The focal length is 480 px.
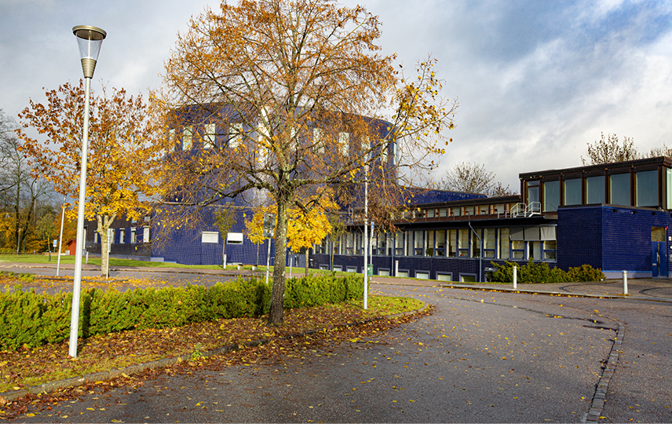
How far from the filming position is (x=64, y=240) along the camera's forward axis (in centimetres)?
7238

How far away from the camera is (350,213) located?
1216 centimetres

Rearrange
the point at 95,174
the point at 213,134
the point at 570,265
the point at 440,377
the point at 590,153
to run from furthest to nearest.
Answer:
1. the point at 590,153
2. the point at 570,265
3. the point at 95,174
4. the point at 213,134
5. the point at 440,377

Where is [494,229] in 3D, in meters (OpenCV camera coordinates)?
(10.89, 1.21, 32.78)

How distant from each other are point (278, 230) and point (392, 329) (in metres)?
3.64

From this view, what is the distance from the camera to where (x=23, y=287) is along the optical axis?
1875 centimetres

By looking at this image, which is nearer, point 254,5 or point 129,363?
point 129,363

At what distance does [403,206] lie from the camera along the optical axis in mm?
10648

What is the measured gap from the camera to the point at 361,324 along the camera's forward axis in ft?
39.0

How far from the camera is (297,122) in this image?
33.7ft

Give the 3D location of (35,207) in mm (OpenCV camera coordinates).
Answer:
(-42575, -612, 67875)

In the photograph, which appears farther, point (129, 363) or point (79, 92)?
point (79, 92)

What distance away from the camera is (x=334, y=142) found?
399 inches

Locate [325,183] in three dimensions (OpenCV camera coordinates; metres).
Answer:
(-0.24, -0.65, 10.81)

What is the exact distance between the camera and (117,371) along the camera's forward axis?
6801 millimetres

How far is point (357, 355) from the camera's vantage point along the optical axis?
8.49m

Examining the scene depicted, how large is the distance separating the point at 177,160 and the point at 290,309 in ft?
16.7

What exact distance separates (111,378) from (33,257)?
56311 mm

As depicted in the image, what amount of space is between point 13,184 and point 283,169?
28.9m

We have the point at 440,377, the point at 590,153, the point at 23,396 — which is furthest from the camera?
the point at 590,153

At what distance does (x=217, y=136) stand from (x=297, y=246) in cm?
1598

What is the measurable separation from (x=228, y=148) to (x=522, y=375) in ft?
24.3

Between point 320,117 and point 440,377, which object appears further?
point 320,117
